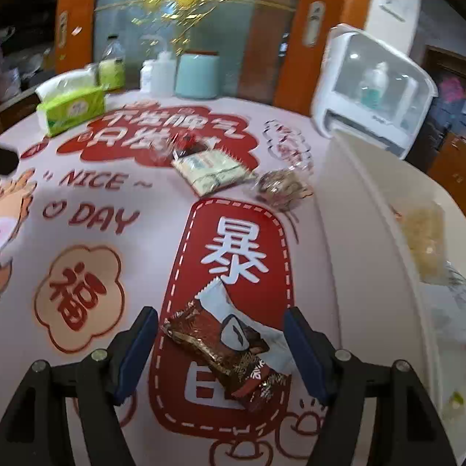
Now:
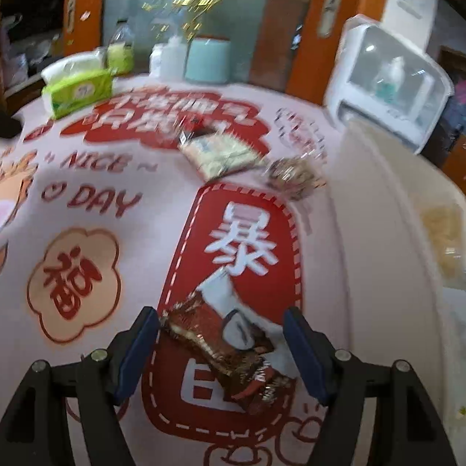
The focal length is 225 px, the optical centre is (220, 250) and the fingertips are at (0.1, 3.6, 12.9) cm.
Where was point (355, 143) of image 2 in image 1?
[339, 155]
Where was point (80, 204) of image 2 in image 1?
[81, 221]
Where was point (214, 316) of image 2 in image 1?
[212, 322]
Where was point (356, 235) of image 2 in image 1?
[342, 242]
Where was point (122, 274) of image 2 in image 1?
[125, 287]
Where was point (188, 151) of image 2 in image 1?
[181, 168]
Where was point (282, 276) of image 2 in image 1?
[273, 284]
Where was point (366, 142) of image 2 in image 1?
[348, 154]
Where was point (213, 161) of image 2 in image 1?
[206, 177]
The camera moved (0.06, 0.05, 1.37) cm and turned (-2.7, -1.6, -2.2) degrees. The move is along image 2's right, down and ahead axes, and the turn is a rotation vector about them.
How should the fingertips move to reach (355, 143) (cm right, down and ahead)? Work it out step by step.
Same point in image 1: (339, 155)
Lens distortion: too large to triangulate
Depth ≈ 16.4 cm
Right of the camera ≈ 12.6 cm
Down from the camera ≈ -10.0 cm
From the fingertips = (right, down, depth) − fingertips = (12.6, -10.0, 16.4) − (0.1, 3.6, 12.9) = (12.5, -13.6, 3.5) cm
Would the fingertips close on that exact spot? no
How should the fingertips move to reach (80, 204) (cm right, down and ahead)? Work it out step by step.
Same point in image 1: (81, 221)
Lens distortion: too large to triangulate
Depth ≈ 17.4 cm
Right of the camera ≈ -12.8 cm
Down from the camera ≈ -4.2 cm
From the fingertips = (right, down, depth) − fingertips = (-12.8, -4.2, 17.4) − (0.1, 3.6, 12.9) = (-12.9, -7.8, 4.5) cm
Would the fingertips close on that exact spot? no
